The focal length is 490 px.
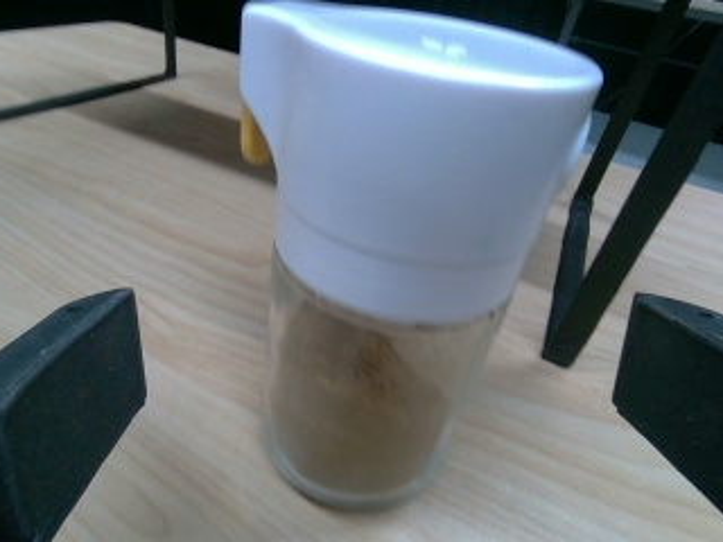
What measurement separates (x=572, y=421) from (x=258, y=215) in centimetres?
11.8

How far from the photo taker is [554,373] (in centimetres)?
13.6

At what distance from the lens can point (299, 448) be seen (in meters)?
0.088

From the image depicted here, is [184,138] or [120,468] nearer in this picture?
[120,468]

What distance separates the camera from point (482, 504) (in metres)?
0.102

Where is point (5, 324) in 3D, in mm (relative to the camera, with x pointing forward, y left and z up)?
(117, 89, -13)

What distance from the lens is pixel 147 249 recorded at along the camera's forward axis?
0.151 meters

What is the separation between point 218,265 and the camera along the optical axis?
150mm

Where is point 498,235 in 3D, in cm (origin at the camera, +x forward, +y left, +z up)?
(5.9, -1.6, 0.4)

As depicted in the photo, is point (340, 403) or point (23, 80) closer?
point (340, 403)

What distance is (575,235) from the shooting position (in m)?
0.196

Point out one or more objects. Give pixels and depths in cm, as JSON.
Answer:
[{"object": "jar", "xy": [398, 204], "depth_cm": 5.5}]

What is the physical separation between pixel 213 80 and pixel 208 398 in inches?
9.96

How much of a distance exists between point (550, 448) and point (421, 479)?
0.038 meters

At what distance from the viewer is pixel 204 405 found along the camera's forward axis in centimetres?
10.9

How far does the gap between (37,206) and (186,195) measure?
4.9 cm

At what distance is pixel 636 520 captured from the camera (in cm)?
10.5

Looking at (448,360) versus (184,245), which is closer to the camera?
(448,360)
